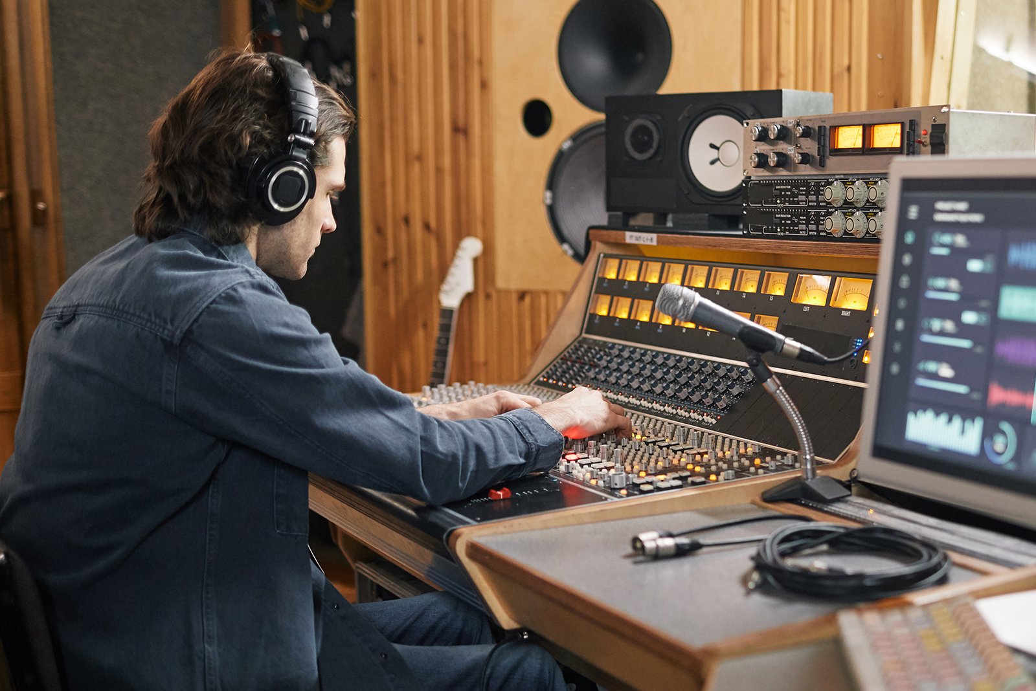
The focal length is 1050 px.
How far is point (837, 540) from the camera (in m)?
1.026
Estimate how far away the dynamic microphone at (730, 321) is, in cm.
134.1
